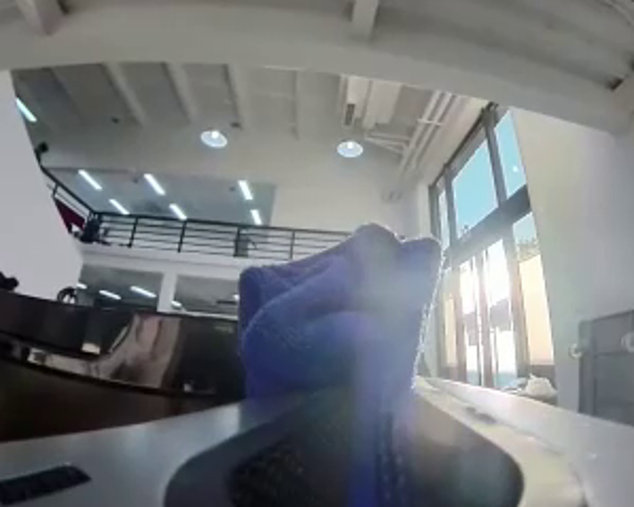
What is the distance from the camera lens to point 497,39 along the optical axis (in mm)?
1441

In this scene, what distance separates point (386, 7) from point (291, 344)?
6.188ft

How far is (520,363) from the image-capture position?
3.194 m

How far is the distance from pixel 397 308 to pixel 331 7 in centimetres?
190.1

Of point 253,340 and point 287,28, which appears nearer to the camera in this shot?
point 253,340

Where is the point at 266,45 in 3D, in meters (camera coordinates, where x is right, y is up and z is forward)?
(-0.303, 1.064, 1.482)

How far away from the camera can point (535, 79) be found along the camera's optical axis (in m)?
1.500

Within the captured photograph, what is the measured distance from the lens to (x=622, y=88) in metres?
1.447

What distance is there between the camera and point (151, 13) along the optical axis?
1.482 m

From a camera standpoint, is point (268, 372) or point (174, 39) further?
point (174, 39)

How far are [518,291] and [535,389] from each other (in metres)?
1.372

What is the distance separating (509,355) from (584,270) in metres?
1.980

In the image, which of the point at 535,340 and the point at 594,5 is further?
the point at 535,340

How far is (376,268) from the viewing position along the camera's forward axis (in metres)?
0.109

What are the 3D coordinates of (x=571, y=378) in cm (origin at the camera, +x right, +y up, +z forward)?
(197.3, -107.2, 199.4)

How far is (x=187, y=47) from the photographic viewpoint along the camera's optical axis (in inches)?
59.20

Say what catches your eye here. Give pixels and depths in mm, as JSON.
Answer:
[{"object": "blue cloth", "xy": [333, 327], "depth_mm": 104}]

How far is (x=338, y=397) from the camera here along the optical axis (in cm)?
10.0
